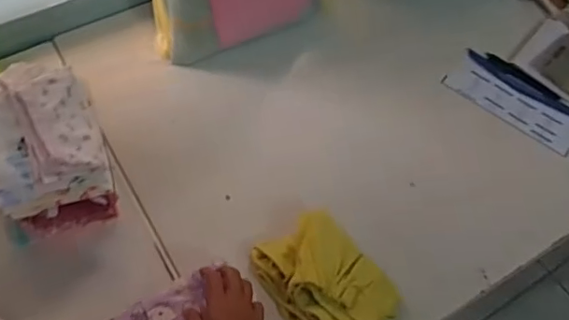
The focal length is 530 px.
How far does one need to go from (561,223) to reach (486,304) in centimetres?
70.0

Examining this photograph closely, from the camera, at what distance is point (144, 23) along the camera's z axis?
3.014 ft

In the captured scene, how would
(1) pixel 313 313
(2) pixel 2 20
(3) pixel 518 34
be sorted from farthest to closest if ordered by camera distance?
(3) pixel 518 34 → (2) pixel 2 20 → (1) pixel 313 313

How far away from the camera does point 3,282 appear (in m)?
0.691

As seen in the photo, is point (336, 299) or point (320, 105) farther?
point (320, 105)

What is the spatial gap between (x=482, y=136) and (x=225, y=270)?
49.2cm

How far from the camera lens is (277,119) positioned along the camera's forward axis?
91.4cm

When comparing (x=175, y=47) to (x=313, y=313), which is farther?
(x=175, y=47)

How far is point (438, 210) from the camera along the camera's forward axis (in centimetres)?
81.9

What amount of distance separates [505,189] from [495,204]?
0.032 meters

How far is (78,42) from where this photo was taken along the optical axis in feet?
2.887

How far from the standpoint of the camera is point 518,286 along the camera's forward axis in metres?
1.470

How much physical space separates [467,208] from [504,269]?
0.326 ft

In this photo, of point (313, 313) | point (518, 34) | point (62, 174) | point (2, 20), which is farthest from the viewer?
point (518, 34)

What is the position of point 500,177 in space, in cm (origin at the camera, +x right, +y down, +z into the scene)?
(32.4, 2.6, 85.3)

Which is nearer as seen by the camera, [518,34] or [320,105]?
[320,105]

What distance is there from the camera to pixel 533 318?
1.466 m

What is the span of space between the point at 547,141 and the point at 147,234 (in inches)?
25.48

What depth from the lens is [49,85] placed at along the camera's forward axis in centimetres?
64.2

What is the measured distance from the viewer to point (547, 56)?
0.969 m

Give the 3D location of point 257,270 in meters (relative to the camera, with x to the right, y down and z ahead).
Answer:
(-0.037, 0.147, 0.714)

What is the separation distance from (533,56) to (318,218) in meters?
0.521

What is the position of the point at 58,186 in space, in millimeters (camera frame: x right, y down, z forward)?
(-271, 32, 614)
